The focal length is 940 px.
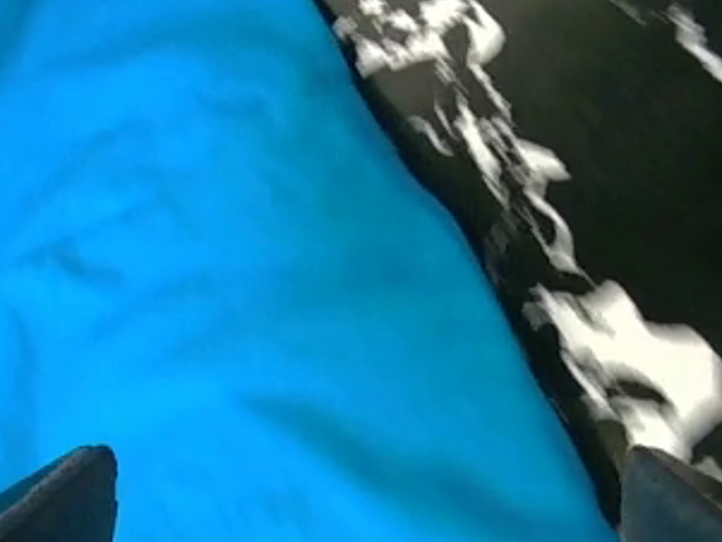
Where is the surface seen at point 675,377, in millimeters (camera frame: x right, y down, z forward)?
(60, 21, 178)

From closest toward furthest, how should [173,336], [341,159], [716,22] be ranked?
[716,22] → [341,159] → [173,336]

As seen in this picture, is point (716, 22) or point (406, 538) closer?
point (716, 22)

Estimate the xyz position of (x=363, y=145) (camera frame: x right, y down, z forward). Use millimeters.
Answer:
(1, -26, 197)

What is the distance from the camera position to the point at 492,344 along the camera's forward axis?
18.6 cm

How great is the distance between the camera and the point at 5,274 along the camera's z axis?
247mm

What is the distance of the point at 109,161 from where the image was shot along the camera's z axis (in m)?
0.228

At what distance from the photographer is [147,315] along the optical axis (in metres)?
0.226

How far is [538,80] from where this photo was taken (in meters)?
0.187

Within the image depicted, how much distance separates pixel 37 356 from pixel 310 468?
85mm

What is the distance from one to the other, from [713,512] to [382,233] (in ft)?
0.321

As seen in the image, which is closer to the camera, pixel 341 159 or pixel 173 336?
pixel 341 159

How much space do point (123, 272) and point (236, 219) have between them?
38mm

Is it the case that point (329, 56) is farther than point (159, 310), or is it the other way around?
point (159, 310)

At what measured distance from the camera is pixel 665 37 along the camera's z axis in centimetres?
17.6

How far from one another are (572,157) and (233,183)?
2.87 inches

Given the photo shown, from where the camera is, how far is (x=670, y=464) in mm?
131

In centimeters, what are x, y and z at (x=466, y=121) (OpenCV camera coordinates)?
(2.1, -3.0, 19.4)

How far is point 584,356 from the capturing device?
0.186m

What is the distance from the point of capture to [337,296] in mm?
198

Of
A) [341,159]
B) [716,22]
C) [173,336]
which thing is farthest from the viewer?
[173,336]

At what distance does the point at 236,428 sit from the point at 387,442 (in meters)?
0.039

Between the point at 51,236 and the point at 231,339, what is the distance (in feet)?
0.195
